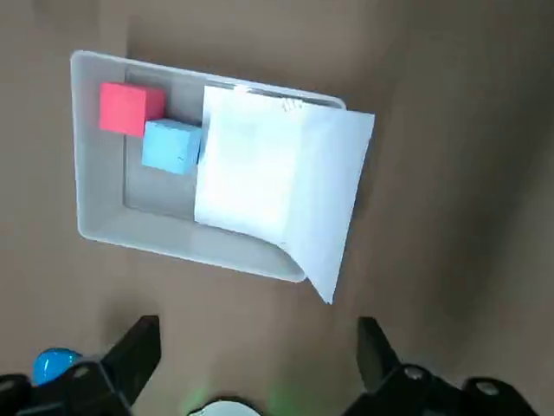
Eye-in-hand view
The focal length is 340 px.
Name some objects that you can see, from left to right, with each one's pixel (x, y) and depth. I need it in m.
red cube: [125, 108], 0.435 m
blue cube: [170, 146], 0.447 m
white paper sheet: [284, 173], 0.503 m

